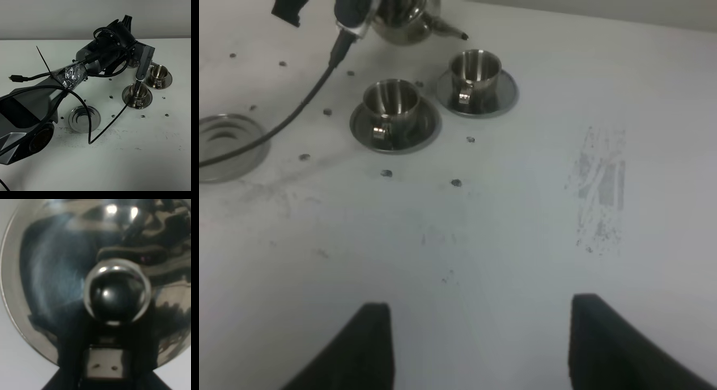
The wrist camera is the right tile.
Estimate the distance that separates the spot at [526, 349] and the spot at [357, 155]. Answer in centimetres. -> Somewhere around 25.5 centimetres.
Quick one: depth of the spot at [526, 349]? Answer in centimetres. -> Estimated at 36.6 centimetres.
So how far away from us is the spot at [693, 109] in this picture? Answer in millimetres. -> Estimated at 547 millimetres.
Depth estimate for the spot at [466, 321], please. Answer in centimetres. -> Maybe 38.0 centimetres.
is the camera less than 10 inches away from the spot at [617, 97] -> no
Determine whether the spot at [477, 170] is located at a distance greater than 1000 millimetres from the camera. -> no
